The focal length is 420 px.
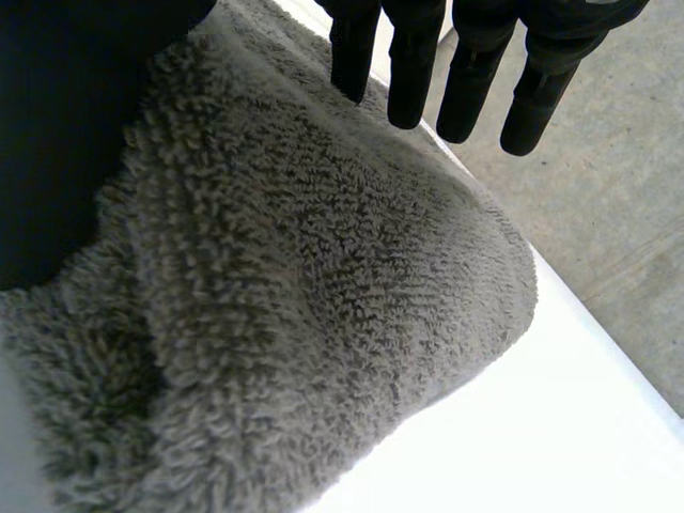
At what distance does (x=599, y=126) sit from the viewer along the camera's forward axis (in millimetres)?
651

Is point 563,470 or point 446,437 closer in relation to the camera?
point 446,437

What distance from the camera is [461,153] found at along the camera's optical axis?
2.658ft

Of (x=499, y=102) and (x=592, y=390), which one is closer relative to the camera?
(x=592, y=390)

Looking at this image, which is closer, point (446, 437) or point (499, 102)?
point (446, 437)

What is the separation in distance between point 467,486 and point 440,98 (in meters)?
0.834

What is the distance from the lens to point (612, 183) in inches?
24.66

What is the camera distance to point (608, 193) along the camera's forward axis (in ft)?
2.061

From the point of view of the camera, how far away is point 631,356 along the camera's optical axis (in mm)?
575

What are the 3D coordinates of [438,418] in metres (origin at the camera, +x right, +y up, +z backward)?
(0.038, -0.062, -0.158)

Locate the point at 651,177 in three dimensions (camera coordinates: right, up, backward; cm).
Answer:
(44.7, 10.7, -59.5)

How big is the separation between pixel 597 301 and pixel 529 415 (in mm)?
495

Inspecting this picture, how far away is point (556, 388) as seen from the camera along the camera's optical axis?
264 millimetres

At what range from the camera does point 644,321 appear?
0.574 meters

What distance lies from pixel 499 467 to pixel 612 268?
563 mm

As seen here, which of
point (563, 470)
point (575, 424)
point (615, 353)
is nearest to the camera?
point (563, 470)

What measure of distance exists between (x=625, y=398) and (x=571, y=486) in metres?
0.246

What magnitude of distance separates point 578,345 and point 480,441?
10.97 inches

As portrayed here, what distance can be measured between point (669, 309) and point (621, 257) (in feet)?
0.295

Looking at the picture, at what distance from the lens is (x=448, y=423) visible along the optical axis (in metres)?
0.160

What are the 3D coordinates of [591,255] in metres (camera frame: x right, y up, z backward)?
(0.382, -0.004, -0.631)

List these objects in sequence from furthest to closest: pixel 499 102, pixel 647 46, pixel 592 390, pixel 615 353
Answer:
pixel 499 102 > pixel 647 46 > pixel 615 353 > pixel 592 390

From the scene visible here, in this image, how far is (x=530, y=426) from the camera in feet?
0.666
